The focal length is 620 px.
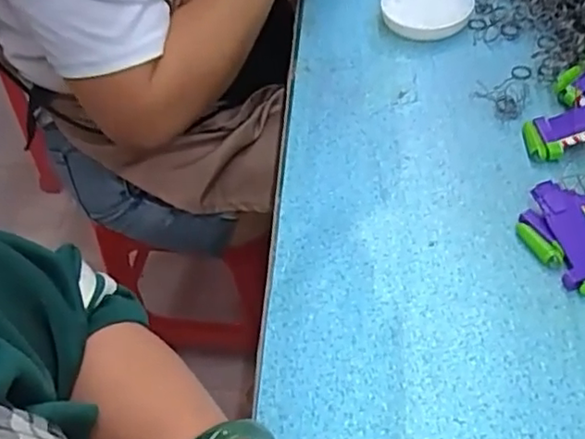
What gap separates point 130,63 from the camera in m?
0.573

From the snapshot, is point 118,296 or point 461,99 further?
point 461,99

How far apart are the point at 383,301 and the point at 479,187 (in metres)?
0.132

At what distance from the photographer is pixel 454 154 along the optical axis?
1.713 feet

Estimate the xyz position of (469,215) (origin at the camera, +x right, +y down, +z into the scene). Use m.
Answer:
(0.139, -0.003, 0.482)

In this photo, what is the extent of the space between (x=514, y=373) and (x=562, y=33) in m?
0.340

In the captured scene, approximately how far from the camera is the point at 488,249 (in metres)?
0.460

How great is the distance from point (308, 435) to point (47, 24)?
1.368 feet

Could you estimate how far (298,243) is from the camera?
0.483m

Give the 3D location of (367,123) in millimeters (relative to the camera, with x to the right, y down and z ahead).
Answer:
(68, -86, 560)

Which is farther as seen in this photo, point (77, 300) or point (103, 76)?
point (103, 76)

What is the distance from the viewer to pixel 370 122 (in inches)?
22.06

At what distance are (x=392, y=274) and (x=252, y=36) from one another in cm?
30.4

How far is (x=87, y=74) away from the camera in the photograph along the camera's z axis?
579mm

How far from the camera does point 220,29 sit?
0.613m

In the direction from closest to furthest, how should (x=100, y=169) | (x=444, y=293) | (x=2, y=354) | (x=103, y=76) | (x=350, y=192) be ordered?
1. (x=2, y=354)
2. (x=444, y=293)
3. (x=350, y=192)
4. (x=103, y=76)
5. (x=100, y=169)

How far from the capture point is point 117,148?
2.435 ft

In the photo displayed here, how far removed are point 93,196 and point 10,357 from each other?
0.591m

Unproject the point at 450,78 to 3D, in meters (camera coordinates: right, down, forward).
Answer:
(0.150, -0.133, 0.586)

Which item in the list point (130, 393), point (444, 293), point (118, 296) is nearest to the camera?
point (130, 393)

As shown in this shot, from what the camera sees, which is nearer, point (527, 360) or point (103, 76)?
point (527, 360)

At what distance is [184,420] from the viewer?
0.325 meters

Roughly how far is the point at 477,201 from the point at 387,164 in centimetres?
8.1
